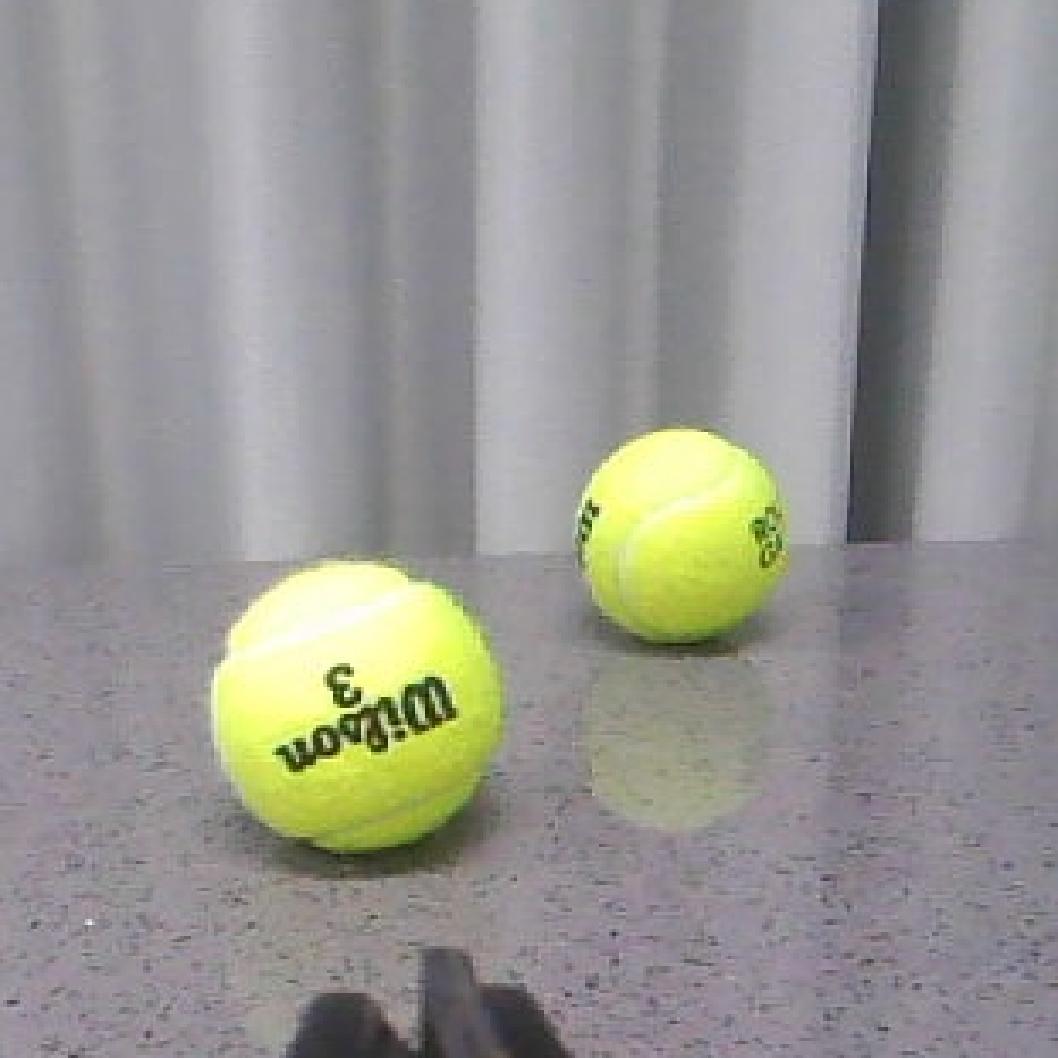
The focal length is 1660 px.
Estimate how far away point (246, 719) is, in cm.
37.4
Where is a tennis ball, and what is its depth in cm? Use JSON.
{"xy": [358, 702], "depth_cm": 36.4}
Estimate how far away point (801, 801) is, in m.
0.421
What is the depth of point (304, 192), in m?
0.621
